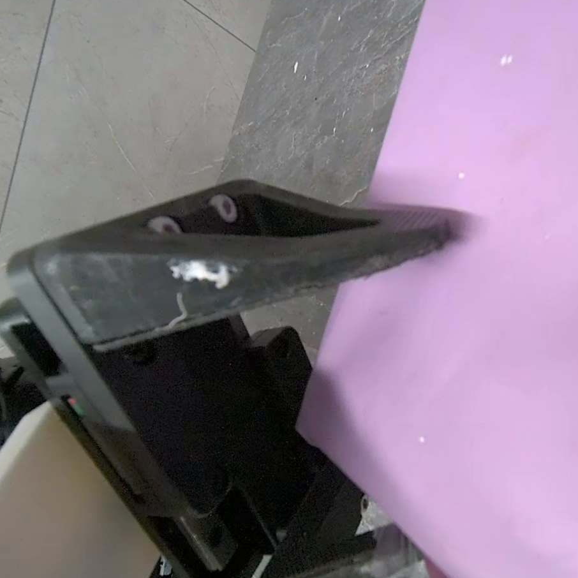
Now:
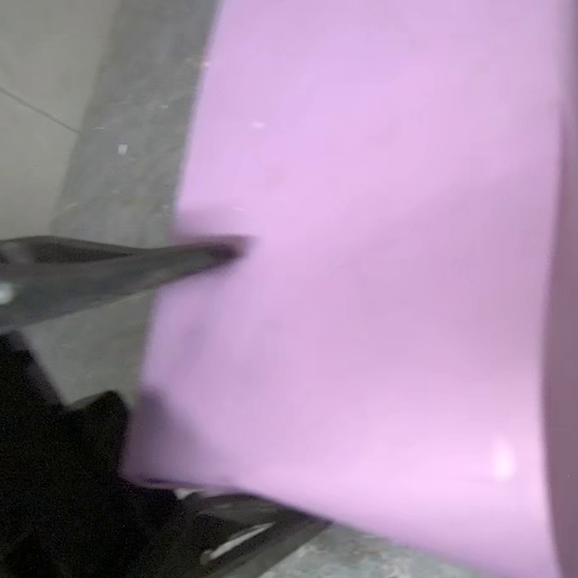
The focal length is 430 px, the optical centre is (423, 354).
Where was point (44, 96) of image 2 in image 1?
[229, 13]
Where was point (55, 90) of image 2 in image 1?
[238, 7]
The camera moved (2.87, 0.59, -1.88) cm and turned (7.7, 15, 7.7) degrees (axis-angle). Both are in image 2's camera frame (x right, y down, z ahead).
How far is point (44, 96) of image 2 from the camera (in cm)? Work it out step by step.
In image 1: (229, 13)
Lens distortion: small, but non-square pixels can throw off triangulation
Estimated depth ≈ 52.0 cm
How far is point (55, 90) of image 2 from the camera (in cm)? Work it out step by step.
In image 1: (238, 7)
Lens distortion: small, but non-square pixels can throw off triangulation
Estimated depth ≈ 52.7 cm
